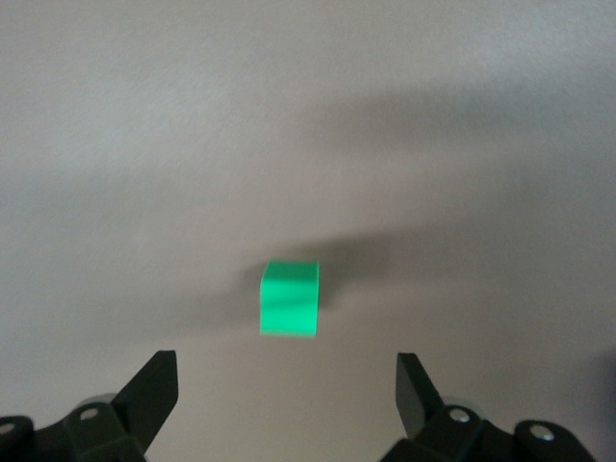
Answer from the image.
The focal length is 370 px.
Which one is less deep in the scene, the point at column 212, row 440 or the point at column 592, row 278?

the point at column 592, row 278

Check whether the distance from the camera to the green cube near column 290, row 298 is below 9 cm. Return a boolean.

false

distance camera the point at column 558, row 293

~24.3 cm

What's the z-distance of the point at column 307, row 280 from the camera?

~21.6 cm

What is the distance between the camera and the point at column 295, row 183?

~23.0 cm

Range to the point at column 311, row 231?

~23.8 cm

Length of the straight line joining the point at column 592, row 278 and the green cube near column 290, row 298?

~19.6 cm

